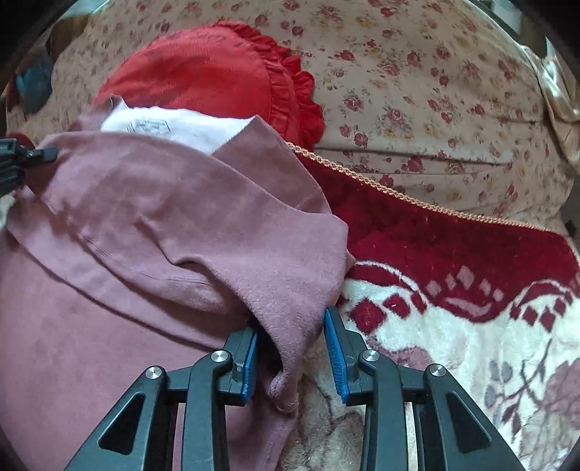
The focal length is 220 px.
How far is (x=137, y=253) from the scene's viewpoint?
0.126m

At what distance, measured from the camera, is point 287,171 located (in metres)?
0.184

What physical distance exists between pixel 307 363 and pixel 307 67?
35.9 cm

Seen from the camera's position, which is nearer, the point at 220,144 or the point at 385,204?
the point at 220,144

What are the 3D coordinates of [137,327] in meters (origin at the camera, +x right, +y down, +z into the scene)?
(-0.097, 0.045, 0.112)

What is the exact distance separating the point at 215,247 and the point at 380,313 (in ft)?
0.429

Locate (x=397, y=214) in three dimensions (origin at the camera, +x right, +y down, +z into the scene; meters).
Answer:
(0.117, -0.047, 0.226)

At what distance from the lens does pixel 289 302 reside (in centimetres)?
10.9

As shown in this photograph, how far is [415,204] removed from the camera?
9.12 inches

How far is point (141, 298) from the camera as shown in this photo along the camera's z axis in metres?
0.119

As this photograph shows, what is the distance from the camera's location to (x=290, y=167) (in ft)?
0.607

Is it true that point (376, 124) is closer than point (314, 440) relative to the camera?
No

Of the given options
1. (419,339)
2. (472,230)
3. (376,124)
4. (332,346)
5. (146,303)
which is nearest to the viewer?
(332,346)

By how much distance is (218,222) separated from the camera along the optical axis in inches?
5.39

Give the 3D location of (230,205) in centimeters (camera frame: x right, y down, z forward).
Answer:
(-4.1, -3.4, 14.1)

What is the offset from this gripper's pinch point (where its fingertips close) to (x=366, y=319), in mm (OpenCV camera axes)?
(55, 11, 30)

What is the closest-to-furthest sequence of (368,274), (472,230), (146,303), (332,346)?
(332,346), (146,303), (368,274), (472,230)

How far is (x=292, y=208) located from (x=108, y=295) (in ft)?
0.492

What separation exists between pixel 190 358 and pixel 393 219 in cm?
22.8

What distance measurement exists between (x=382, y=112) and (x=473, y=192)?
19.3 centimetres

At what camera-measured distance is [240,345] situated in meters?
0.086

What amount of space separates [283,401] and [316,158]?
206mm

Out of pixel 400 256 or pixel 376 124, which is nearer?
pixel 400 256

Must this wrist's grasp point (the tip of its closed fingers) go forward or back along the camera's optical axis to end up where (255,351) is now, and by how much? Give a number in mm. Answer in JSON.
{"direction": "back", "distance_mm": 43}

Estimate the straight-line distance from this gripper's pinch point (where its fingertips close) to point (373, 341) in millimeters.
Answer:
64

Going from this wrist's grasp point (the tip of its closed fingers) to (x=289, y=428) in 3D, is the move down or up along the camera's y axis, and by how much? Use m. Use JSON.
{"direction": "down", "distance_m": 0.055}

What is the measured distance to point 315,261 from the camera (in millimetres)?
143
